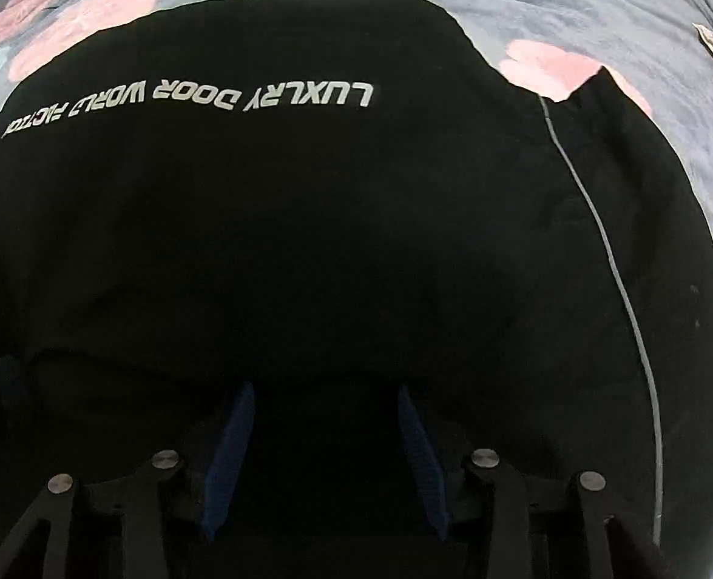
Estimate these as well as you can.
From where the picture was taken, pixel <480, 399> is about 116 mm away.
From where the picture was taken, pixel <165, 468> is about 66 mm away.
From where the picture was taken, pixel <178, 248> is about 115 mm away.
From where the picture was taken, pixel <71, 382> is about 104 mm away.
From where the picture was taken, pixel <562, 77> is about 236 mm away.
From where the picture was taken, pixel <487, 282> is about 122 mm away.
